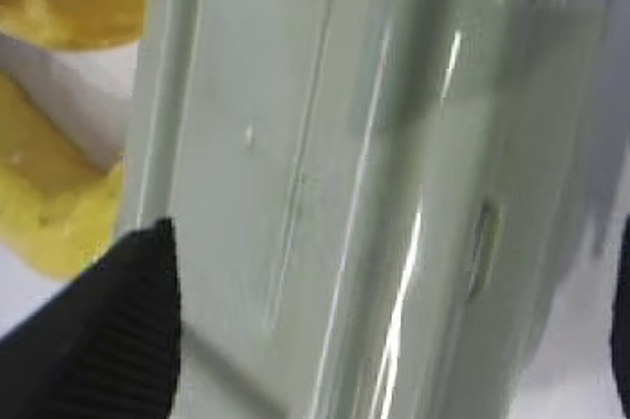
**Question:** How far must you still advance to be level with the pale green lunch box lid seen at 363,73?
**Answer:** 4.2 cm from the fingertips.

